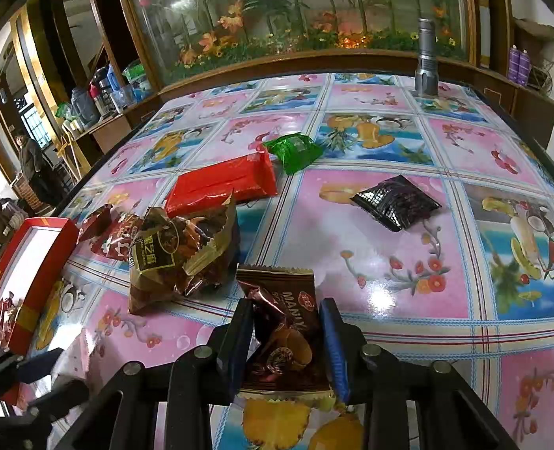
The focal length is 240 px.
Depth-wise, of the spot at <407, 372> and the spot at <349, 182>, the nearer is the spot at <407, 372>.
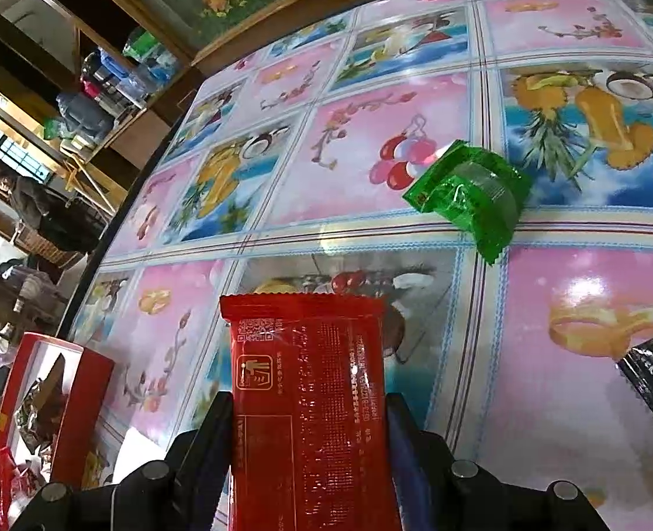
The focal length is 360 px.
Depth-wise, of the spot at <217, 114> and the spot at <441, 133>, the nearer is the spot at <441, 133>.
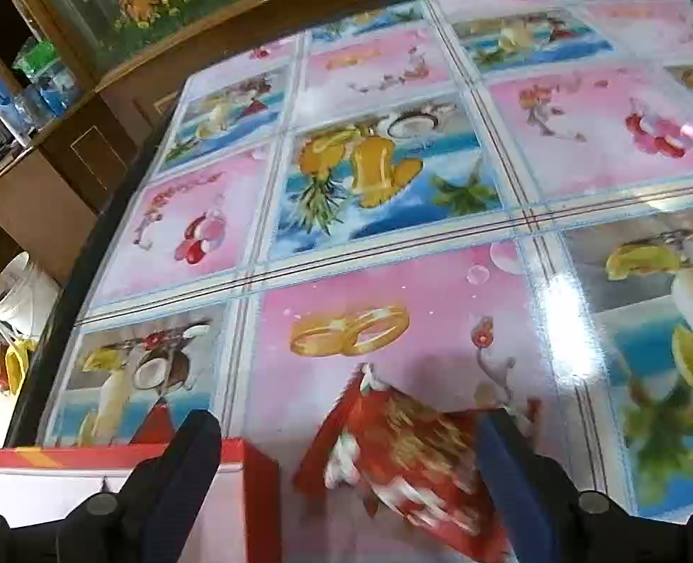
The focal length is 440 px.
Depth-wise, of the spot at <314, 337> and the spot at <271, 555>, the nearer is the spot at <271, 555>.
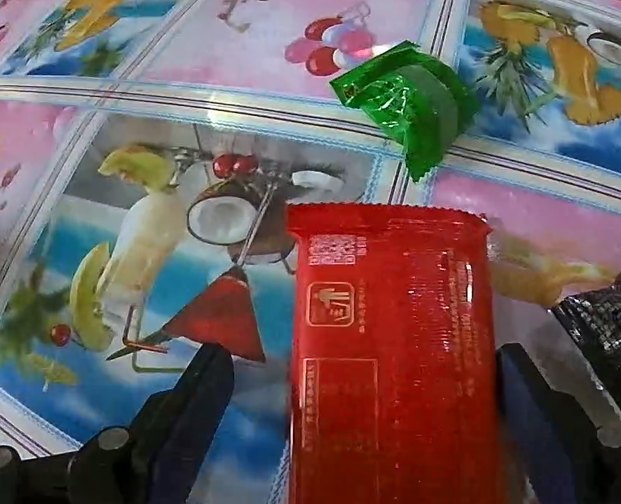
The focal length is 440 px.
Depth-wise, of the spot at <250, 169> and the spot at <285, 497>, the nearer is the spot at <285, 497>.
